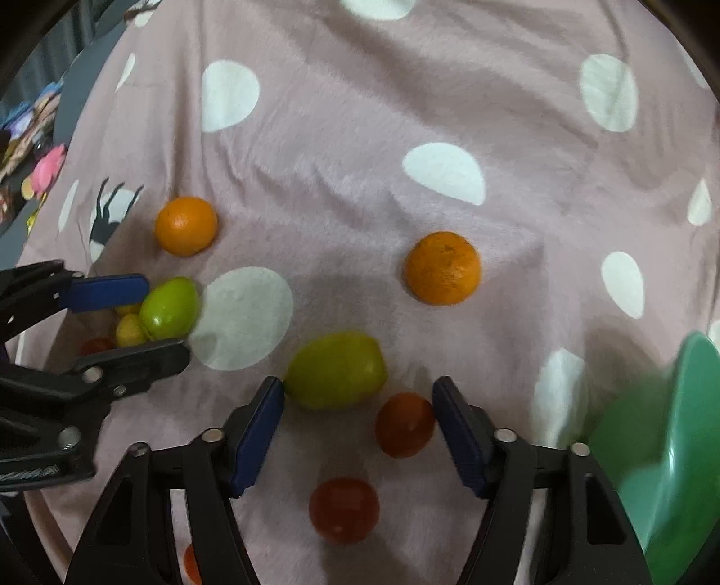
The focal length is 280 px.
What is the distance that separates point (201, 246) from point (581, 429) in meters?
0.245

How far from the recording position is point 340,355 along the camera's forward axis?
108mm

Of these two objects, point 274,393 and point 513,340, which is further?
point 513,340

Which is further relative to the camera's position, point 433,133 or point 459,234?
point 433,133

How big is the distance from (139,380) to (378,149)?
0.659 ft

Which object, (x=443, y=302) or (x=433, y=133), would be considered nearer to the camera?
(x=443, y=302)

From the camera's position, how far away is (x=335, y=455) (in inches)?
4.46

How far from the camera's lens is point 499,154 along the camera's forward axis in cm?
17.5

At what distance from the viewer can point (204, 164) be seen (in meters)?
0.173

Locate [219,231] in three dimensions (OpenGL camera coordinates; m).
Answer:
(-0.103, 0.057, -0.182)

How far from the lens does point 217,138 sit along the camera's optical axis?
0.164m

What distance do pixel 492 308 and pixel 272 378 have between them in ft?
0.384

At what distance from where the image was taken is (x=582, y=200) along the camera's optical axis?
0.552 feet

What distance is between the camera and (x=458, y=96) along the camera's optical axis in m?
0.150

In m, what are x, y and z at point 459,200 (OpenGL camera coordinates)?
(0.064, 0.069, -0.159)

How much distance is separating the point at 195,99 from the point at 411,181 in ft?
0.635

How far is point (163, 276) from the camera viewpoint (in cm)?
16.3

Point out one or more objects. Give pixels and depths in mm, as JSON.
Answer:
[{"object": "yellow-green fruit", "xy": [335, 371], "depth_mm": 106}]
